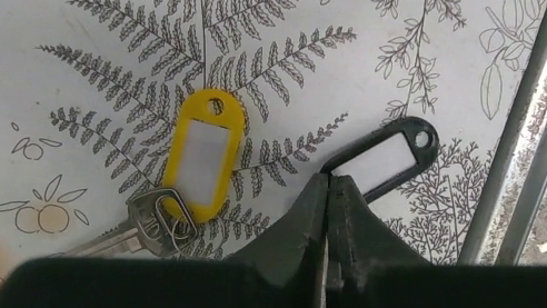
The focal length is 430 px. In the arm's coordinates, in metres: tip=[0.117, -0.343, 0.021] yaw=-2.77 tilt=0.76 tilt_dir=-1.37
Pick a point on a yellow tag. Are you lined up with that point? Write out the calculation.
Yellow tag: pixel (202, 154)
Going straight down, the gripper lands at: (322, 177)
Gap right in the image ≈ -0.042 m
Gap up in the image ≈ 0.011 m
Image right, in the arm's axes = (cos(yaw), sin(yaw)) = (cos(-2.77), sin(-2.77)) = (-0.932, -0.363)
Image up, in the arm's axes = (-sin(yaw), cos(yaw)) = (0.363, -0.932)
Move = gap right * image right + gap up * image up = -0.042 * (-0.932, -0.363) + 0.011 * (0.363, -0.932) = (0.043, 0.005) m
Goal = tip + move = (0.117, -0.343) + (0.043, 0.005) = (0.160, -0.338) m
Distance to move = sqrt(0.043^2 + 0.005^2) = 0.043 m
Lined up (within 0.02 m)? 0.043 >= 0.02, so no
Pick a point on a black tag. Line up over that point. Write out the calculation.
Black tag: pixel (384, 157)
Going straight down, the gripper lands at: (322, 177)
Gap right in the image ≈ 0.022 m
Gap up in the image ≈ 0.007 m
Image right, in the arm's axes = (cos(yaw), sin(yaw)) = (cos(-2.77), sin(-2.77)) = (-0.932, -0.363)
Image up, in the arm's axes = (-sin(yaw), cos(yaw)) = (0.363, -0.932)
Move = gap right * image right + gap up * image up = 0.022 * (-0.932, -0.363) + 0.007 * (0.363, -0.932) = (-0.018, -0.015) m
Goal = tip + move = (0.117, -0.343) + (-0.018, -0.015) = (0.099, -0.358) m
Distance to move = sqrt((-0.018)^2 + (-0.015)^2) = 0.023 m
Already lined up (within 0.02 m)? 0.023 >= 0.02, so no
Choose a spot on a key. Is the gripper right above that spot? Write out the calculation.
Key: pixel (142, 225)
Going straight down, the gripper lands at: (322, 177)
Gap right in the image ≈ -0.063 m
Gap up in the image ≈ -0.014 m
Image right, in the arm's axes = (cos(yaw), sin(yaw)) = (cos(-2.77), sin(-2.77)) = (-0.932, -0.363)
Image up, in the arm's axes = (-sin(yaw), cos(yaw)) = (0.363, -0.932)
Move = gap right * image right + gap up * image up = -0.063 * (-0.932, -0.363) + (-0.014) * (0.363, -0.932) = (0.054, 0.036) m
Goal = tip + move = (0.117, -0.343) + (0.054, 0.036) = (0.171, -0.307) m
Distance to move = sqrt(0.054^2 + 0.036^2) = 0.065 m
Lined up (within 0.02 m)? 0.065 >= 0.02, so no
